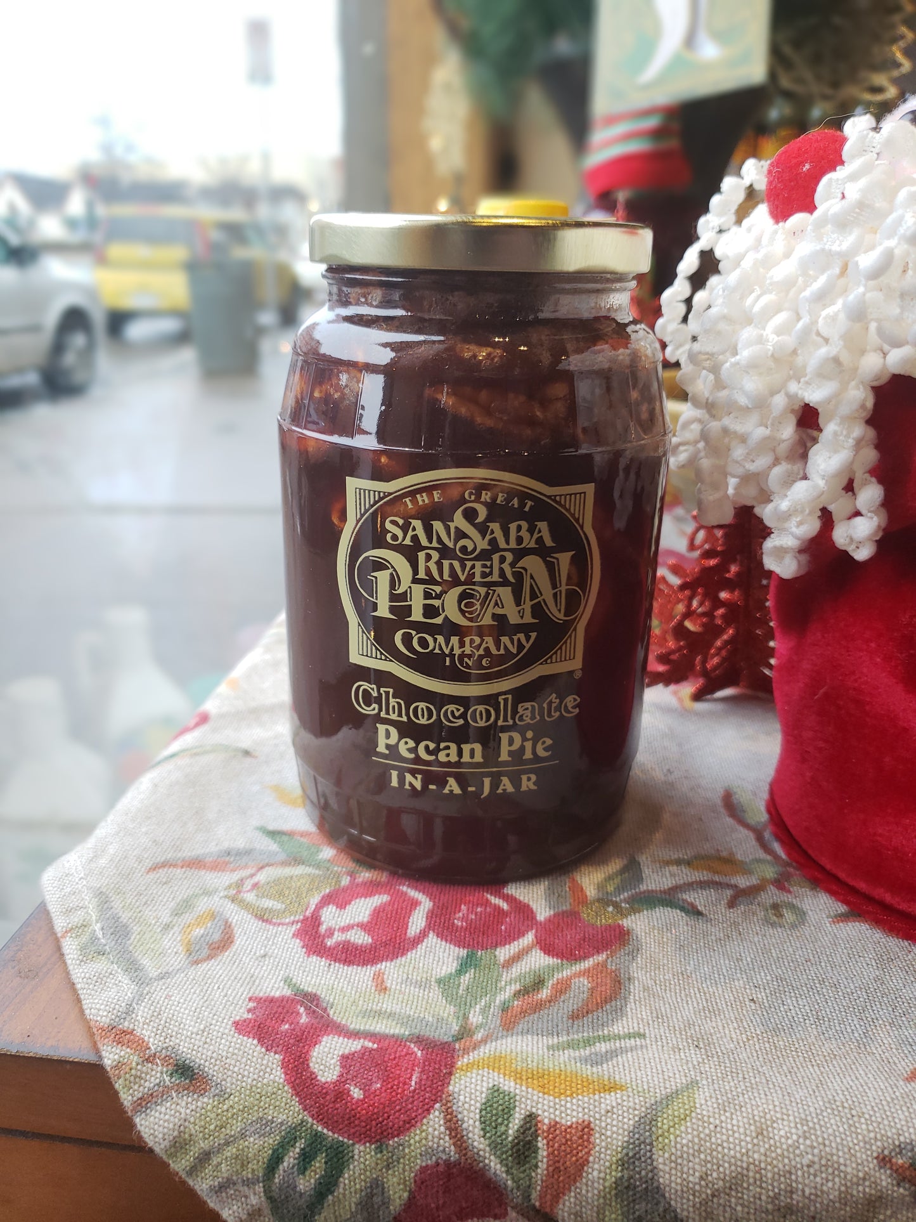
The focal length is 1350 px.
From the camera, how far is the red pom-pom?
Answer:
Depth: 32.6 centimetres.
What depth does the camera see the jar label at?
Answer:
32.4 centimetres.
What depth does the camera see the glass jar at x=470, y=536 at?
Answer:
About 32.1 centimetres from the camera.
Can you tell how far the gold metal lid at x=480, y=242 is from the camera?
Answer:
Somewhere near 30.1 centimetres.
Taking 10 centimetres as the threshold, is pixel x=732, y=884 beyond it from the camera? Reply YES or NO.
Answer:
YES
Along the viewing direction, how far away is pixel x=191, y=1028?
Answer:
About 31.8 centimetres.
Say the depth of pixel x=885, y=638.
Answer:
About 33.5 centimetres from the camera.
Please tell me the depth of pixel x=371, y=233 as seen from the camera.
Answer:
I'd estimate 30.8 centimetres.
